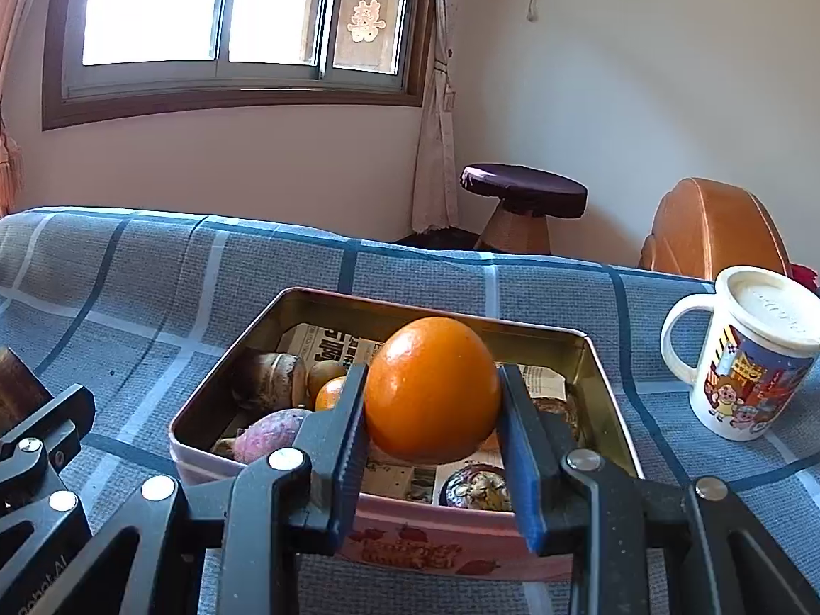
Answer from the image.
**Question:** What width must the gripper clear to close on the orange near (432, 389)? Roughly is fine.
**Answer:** Looks like 32 millimeters.

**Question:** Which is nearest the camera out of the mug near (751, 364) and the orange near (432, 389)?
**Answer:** The closer one is the orange.

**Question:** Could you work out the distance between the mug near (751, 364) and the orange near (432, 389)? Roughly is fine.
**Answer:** The distance is about 229 millimeters.

